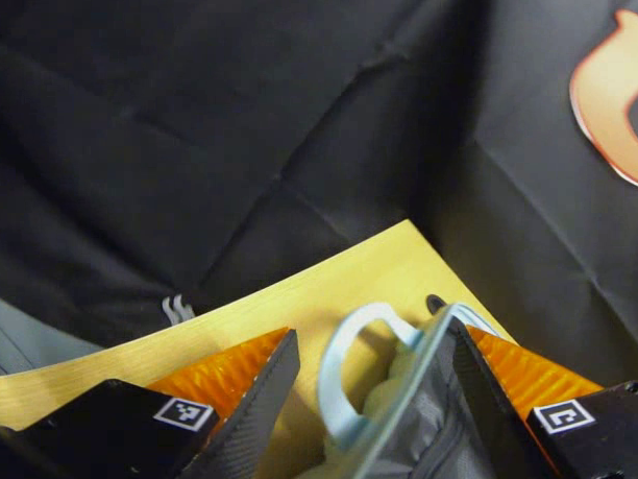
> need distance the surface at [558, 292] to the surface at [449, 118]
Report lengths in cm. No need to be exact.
40 cm
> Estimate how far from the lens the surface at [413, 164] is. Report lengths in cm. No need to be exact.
56 cm
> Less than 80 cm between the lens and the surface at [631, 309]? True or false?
true
